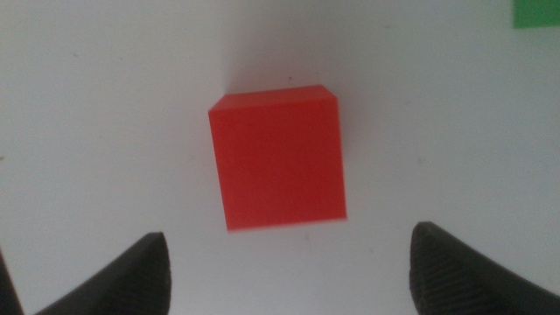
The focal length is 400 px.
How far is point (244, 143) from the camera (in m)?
0.14
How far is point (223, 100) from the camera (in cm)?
17.3
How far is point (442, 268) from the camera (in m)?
0.10
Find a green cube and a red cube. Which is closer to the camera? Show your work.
Green cube: at (535, 13), depth ≈ 18.0 cm
Red cube: at (279, 157), depth ≈ 14.3 cm
Compare the depths: 14.3 < 18.0
Answer: red cube
